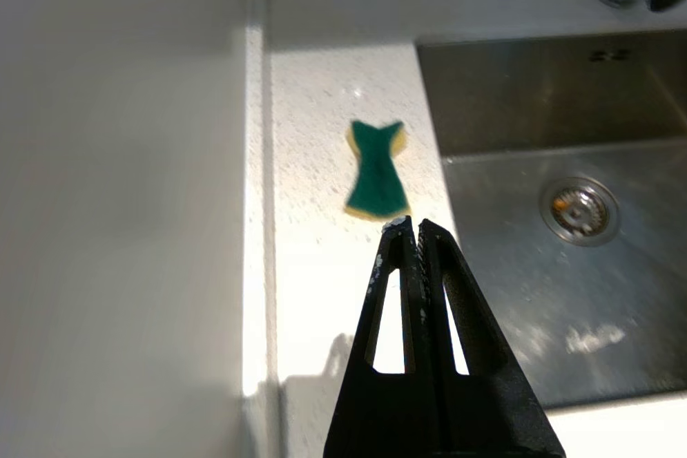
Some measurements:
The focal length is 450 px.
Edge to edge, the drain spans 113 mm.
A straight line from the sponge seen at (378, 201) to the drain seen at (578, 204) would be 400 mm long.
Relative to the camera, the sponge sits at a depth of 381 mm.
